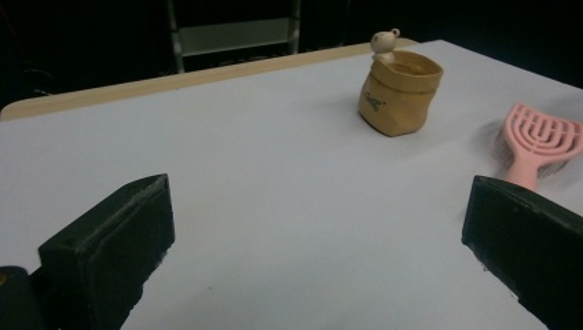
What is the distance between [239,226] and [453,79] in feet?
1.483

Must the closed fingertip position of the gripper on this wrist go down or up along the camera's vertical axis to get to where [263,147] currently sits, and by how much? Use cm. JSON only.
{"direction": "up", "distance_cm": 2.6}

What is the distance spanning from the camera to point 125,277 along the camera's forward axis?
0.066 meters

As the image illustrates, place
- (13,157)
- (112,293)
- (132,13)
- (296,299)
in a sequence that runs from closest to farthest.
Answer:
(112,293), (296,299), (13,157), (132,13)

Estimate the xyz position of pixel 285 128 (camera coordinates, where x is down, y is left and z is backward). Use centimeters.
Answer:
(-4.3, 0.8, -35.2)

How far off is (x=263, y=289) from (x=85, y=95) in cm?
40.1

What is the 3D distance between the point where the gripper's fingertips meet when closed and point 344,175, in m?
0.188

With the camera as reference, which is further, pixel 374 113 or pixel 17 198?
pixel 374 113

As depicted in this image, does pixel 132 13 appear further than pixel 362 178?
Yes

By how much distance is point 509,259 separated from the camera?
0.240 ft

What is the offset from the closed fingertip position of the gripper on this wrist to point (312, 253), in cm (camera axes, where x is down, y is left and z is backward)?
(6.0, -0.6, -11.3)

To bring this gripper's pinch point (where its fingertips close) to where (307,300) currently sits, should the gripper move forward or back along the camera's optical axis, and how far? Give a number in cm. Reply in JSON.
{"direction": "forward", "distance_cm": 8.5}

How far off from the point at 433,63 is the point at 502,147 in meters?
0.123

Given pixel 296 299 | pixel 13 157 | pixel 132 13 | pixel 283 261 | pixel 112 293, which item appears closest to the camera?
pixel 112 293

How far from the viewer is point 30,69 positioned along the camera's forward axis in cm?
116.4

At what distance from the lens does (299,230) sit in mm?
242

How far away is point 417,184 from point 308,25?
191.4cm

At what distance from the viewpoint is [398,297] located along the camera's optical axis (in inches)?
8.03

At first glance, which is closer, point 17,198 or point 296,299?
point 296,299

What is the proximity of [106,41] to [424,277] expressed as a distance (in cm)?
147.2

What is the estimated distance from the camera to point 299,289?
8.02 inches

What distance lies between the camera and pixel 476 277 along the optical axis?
22.0cm

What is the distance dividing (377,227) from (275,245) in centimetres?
8.7

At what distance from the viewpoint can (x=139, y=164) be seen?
11.36 inches

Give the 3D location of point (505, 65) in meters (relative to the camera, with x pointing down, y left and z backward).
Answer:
(-0.193, -0.412, -0.571)

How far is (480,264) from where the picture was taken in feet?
0.748

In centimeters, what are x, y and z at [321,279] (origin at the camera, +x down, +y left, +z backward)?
(8.1, -2.1, -21.1)
